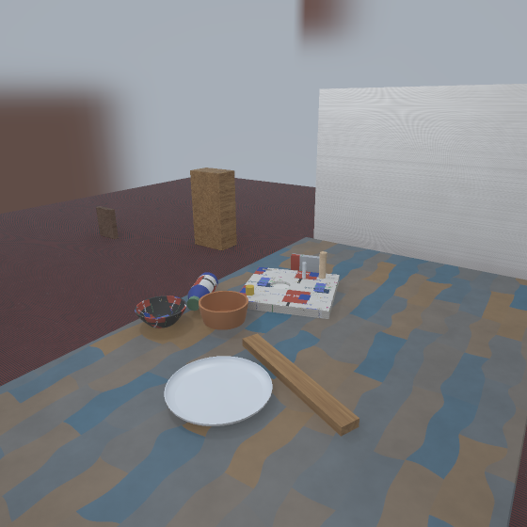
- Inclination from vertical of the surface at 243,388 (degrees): 90 degrees
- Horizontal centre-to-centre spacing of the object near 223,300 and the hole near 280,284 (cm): 18.8 cm
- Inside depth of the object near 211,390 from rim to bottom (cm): 1.1 cm
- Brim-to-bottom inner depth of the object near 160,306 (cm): 3.3 cm
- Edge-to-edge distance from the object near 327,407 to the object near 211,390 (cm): 1.7 cm
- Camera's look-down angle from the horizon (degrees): 21 degrees
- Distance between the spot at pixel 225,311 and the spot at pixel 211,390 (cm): 28.2 cm
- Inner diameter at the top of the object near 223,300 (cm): 9.8 cm
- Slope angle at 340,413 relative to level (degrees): 0 degrees
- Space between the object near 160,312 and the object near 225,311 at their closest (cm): 2.7 cm
